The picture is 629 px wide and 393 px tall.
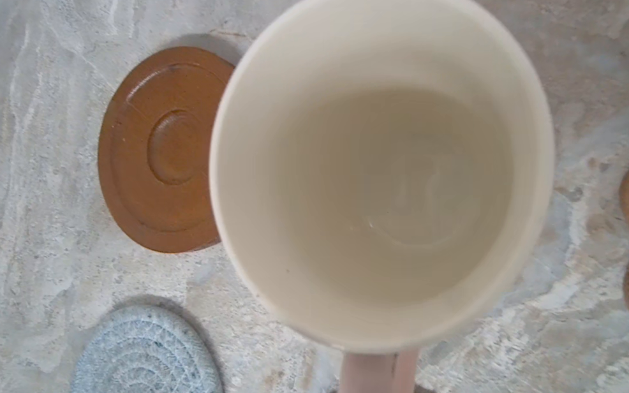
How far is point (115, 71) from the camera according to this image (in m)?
0.278

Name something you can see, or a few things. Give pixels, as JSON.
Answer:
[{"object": "pale pink cup", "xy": [380, 163]}]

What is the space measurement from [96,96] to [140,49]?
4.3 cm

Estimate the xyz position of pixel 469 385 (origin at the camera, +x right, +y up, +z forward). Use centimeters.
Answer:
(6.9, -7.8, 19.2)

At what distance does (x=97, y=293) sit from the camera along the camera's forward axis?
274mm

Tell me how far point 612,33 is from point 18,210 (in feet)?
1.185

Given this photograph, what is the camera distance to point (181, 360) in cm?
24.1

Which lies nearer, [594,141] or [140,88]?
[594,141]

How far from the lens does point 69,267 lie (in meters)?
0.284

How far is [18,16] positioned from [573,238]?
0.379 m

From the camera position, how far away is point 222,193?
0.113m

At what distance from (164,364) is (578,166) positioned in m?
0.228

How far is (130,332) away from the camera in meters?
0.255

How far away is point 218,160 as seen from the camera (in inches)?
4.45

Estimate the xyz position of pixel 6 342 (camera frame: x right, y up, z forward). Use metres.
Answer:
(-0.207, -0.091, 0.300)

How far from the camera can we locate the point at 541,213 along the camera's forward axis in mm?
85

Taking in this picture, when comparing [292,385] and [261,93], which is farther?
[292,385]

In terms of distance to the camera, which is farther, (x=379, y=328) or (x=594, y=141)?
(x=594, y=141)
